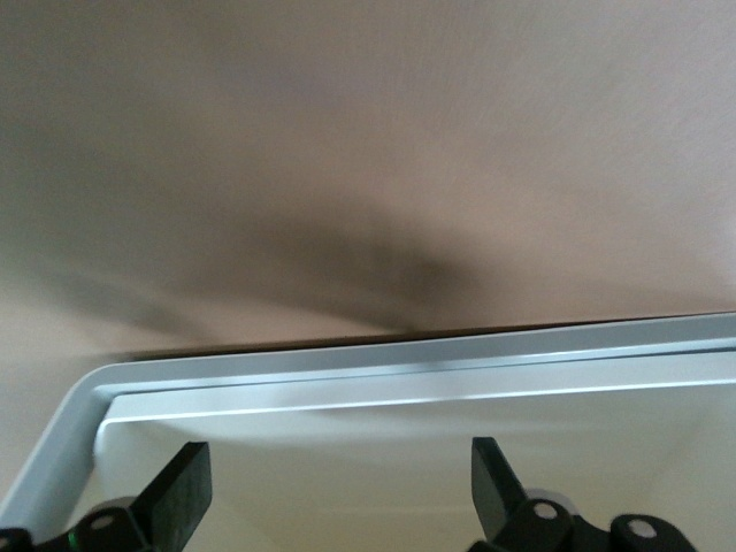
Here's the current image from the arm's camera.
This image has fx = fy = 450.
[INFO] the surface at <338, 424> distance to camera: 177 millimetres
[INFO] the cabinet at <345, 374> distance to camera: 170 millimetres
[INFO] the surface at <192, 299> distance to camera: 168 millimetres
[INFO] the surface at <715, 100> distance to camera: 104 millimetres
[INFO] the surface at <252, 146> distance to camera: 119 millimetres
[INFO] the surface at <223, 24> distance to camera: 97 millimetres
